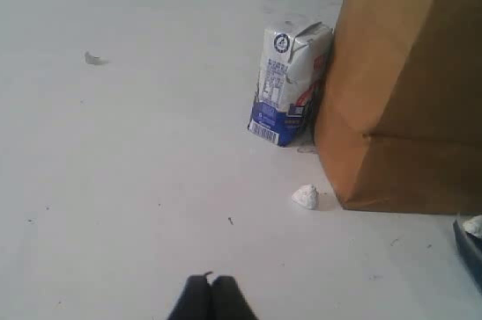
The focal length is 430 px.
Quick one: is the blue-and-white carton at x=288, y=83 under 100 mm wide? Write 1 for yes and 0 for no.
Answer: 1
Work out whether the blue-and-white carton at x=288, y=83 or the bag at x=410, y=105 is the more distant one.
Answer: The blue-and-white carton sits farther back.
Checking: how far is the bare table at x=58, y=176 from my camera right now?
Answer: The bare table at x=58, y=176 sits about 34.6 cm away.
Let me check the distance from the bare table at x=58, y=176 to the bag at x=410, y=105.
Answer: Roughly 25.8 cm.
